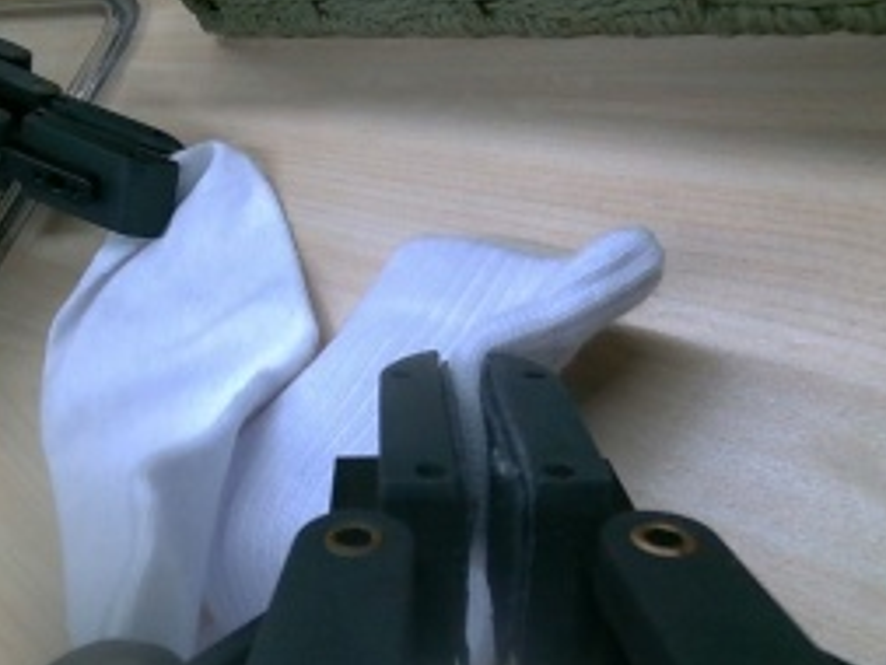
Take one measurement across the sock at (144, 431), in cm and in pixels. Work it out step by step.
Physical size: about 12.2 cm
Endpoints: (67, 620), (254, 167)
Apparent size = sqrt((254 - 67)^2 + (620 - 167)^2) = 490 px
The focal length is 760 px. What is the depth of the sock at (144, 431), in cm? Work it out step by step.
Depth = focal length * physical size / apparent size = 760 * 12.2 / 490 = 18.9 cm
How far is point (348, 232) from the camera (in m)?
0.181
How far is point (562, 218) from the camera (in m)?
0.151
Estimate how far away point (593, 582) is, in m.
0.075
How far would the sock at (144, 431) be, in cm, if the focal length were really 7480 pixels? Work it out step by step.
Depth = focal length * physical size / apparent size = 7480 * 12.2 / 490 = 186.2 cm
